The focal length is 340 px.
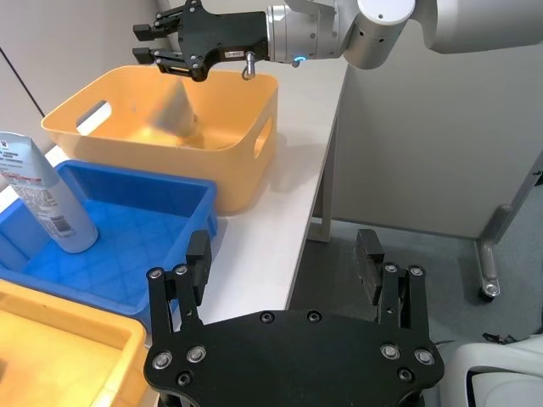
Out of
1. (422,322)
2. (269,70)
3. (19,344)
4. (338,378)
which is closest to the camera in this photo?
(338,378)

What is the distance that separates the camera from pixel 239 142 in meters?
0.371

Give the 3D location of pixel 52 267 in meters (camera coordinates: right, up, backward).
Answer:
(-0.266, -0.077, -0.401)

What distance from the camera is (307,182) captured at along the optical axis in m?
0.486

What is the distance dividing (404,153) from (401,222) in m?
0.295

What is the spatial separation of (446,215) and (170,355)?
44.96 inches

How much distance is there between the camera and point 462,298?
1.047 metres

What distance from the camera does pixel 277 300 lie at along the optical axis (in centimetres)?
35.2

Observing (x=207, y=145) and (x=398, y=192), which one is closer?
(x=207, y=145)

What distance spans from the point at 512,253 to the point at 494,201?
30.1 centimetres

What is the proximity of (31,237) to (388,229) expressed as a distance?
1141 millimetres

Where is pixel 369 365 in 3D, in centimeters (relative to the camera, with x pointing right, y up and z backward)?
(3.3, -5.4, -11.2)

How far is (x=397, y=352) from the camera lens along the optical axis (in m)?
0.116

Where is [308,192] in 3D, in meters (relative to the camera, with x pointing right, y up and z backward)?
(0.053, 0.017, -0.473)

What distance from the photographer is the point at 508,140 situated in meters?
0.860

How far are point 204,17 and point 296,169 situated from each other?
0.239 meters

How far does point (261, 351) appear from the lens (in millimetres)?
117

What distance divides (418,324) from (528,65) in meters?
0.860

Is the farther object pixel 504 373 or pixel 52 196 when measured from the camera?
pixel 504 373

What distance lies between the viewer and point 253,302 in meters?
0.351

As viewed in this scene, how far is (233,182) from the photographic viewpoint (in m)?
0.405

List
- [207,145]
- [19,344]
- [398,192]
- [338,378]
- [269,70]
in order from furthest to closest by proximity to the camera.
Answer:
[398,192] > [269,70] > [207,145] > [19,344] > [338,378]
